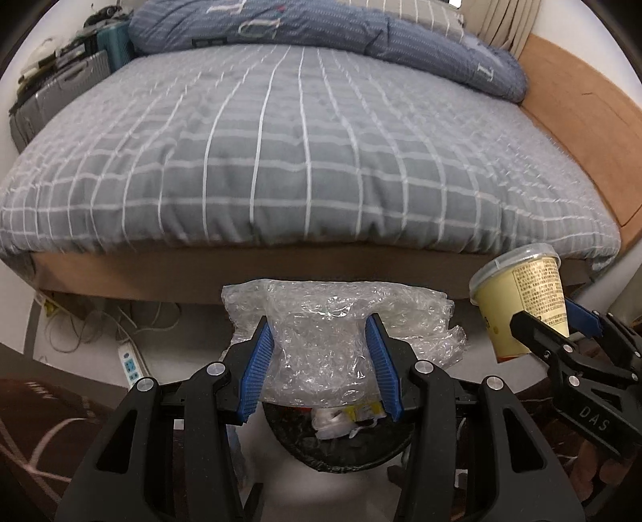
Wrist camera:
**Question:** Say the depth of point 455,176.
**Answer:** 23 centimeters, roughly.

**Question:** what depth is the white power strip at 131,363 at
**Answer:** I'd say 49 centimeters.

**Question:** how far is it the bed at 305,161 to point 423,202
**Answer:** Looks like 12 centimeters.

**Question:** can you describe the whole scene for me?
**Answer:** it's a bedroom seen through a fisheye-style view, with a bed covered in grey and white checked bedding. in front, a black gripper with blue pads is at a crumpled piece of clear bubble wrap over a lined black bin, while another gripper on the right is by a yellow cup with a clear lid. a white power strip and some cables lie on the floor to the left.

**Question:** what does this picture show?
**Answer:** black gripper jaws with blue pads are around a clear bubble wrap bundle above a black trash bin, with a bed behind them.

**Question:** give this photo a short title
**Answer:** bubble wrap over the bedroom bin

